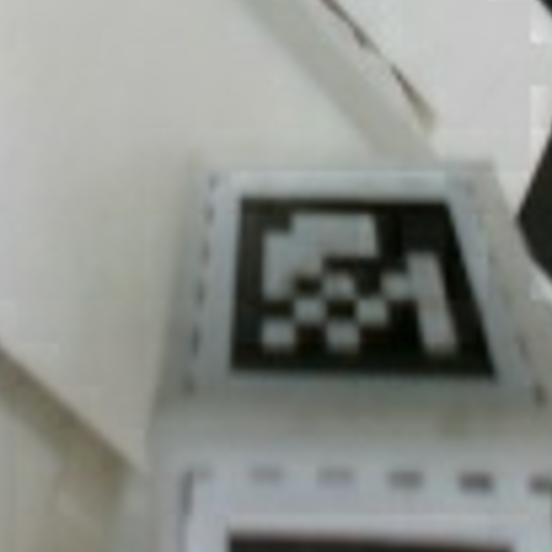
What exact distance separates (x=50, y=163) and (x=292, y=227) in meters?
0.029

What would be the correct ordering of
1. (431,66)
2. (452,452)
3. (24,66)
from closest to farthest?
1. (452,452)
2. (24,66)
3. (431,66)

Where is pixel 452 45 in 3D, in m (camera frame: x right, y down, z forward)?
(0.034, -0.025, 0.161)

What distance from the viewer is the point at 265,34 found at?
87mm

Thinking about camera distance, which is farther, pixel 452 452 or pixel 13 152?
pixel 13 152

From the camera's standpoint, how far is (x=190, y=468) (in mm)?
57

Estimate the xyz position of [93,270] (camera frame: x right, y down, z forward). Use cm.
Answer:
(-1.9, 0.0, 9.0)

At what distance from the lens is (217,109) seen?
8.7 cm

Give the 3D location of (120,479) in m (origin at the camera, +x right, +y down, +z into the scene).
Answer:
(-0.033, 0.024, 0.180)

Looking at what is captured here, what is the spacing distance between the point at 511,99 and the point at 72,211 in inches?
4.07

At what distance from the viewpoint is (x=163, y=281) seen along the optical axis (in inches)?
3.57

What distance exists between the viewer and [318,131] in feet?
0.292

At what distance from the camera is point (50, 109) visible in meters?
0.086

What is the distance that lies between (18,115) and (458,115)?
100mm

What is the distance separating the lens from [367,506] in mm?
57

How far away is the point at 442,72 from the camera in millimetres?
162

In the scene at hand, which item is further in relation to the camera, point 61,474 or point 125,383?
point 61,474

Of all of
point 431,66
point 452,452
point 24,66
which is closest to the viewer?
point 452,452

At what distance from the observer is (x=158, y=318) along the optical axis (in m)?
0.091

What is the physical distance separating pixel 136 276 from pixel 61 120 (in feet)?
0.039

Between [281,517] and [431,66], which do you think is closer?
[281,517]
